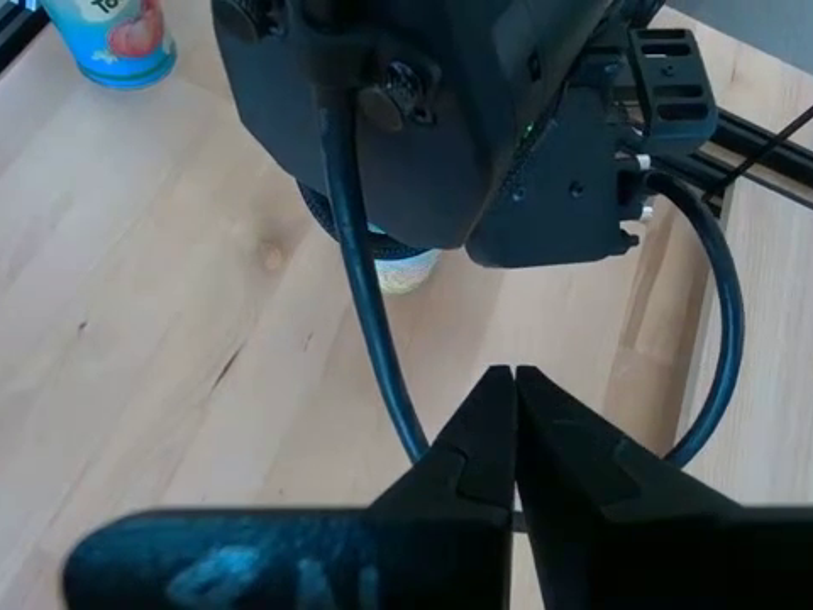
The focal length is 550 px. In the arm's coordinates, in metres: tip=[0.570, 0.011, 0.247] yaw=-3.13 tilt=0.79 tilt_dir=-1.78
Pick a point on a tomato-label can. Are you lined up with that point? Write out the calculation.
Tomato-label can: pixel (107, 39)
Where the gripper would land if lowered vertically: (384, 491)
Gap right in the picture: about -0.196 m
Gap up in the picture: about 0.265 m
Picture right, in the arm's axes = (cos(yaw), sin(yaw)) = (cos(-3.13), sin(-3.13)) = (-1.000, -0.012)
Picture up, in the arm's axes = (-sin(yaw), cos(yaw)) = (0.012, -1.000)
Move = gap right * picture right + gap up * picture up = -0.196 * (-1.000, -0.012) + 0.265 * (0.012, -1.000) = (0.199, -0.263) m
Goal = tip + move = (0.570, 0.011) + (0.199, -0.263) = (0.769, -0.252) m
Length of the move = sqrt(0.199^2 + (-0.263)^2) = 0.330 m
Lined up (within 0.02 m)? 0.330 >= 0.02, so no
